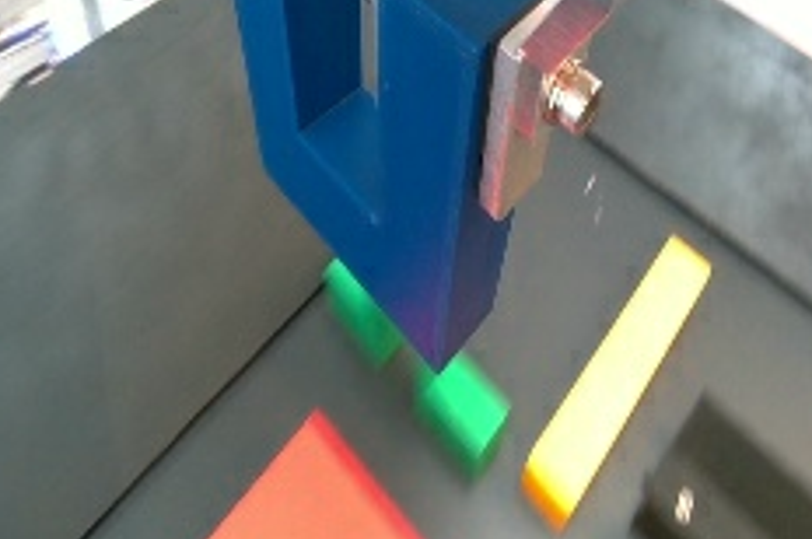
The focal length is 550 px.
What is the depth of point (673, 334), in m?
0.415
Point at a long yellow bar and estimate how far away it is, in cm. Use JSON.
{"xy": [575, 446], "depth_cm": 37.3}
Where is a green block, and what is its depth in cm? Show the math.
Pixel: (460, 404)
Edge pixels: (434, 431), (489, 382)
Span in the image = √((489 − 434)² + (431 − 382)²) = 74 px
True span ≈ 5.0 cm
Distance from the camera = focal length × true span / span in the image = 550 × 5.0 / 74 = 37.2 cm
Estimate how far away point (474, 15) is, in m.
0.122
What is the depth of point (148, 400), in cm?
39.2
